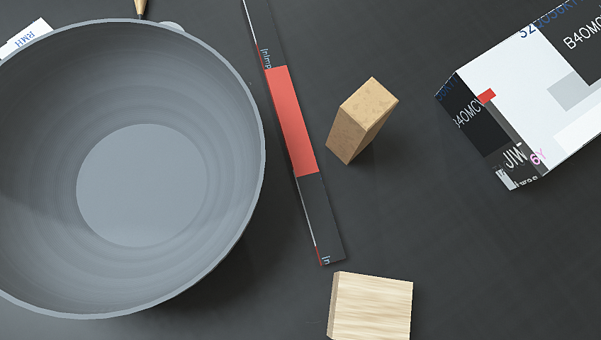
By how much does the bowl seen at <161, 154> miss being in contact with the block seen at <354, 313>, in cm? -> 6
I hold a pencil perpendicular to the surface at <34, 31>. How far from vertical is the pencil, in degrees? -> 0
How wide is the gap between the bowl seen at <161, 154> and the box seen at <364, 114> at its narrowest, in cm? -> 4
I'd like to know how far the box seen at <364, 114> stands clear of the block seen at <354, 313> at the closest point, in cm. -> 6
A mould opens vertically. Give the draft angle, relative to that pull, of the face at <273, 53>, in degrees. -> 90
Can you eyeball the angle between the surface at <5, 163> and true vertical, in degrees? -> 29
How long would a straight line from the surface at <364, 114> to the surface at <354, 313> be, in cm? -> 10
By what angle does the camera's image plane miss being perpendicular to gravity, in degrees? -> 17
